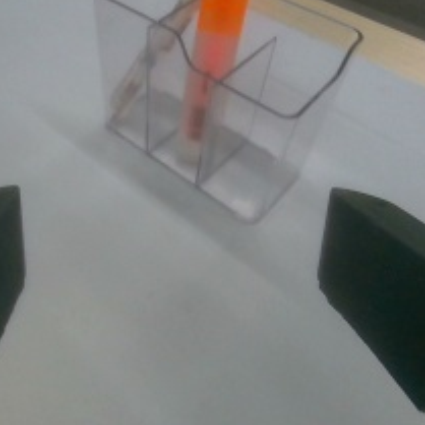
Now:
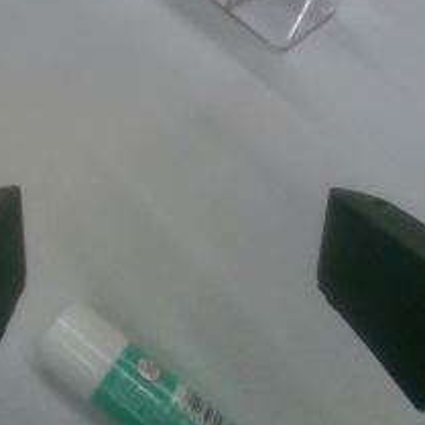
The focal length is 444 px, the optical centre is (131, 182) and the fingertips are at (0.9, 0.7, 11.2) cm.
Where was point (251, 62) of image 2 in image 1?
[224, 237]
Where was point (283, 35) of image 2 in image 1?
[253, 205]
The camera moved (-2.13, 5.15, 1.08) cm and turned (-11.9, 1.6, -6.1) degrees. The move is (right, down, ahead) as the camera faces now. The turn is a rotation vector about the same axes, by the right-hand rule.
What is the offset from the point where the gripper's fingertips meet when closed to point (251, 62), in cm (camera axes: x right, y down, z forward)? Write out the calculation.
Same point in image 1: (224, 237)
Lens distortion: small
Corrected for the turn = (224, 237) rotated by (11.9, -1.6, 6.1) degrees = (209, 153)
Shift in y = 153 - 62 = 91 px
Pixels from centre = 153 - 182 = -29 px
Depth = (focal length * move down - pixels from centre * move ahead) / shift = (444 * 5.15 - (-29) * 1.08) / 91 = (2286.6 - (-31.32)) / 91 = 2317.92 / 91 = 25.5 cm
Right of the camera = (x - centre x) * depth / focal length = (251 - 131) * 25.5 / 444 = 6.9 cm
Down from the camera = (y - centre y) * depth / focal length = (62 - 182) * 25.5 / 444 = -6.9 cm
Offset = (right, down, depth) - fingertips = (6.9, -6.9, 25.5) - (0.9, 0.7, 11.2) = (6.0, -7.6, 14.3) cm
Would closing now pinch that exact spot? no
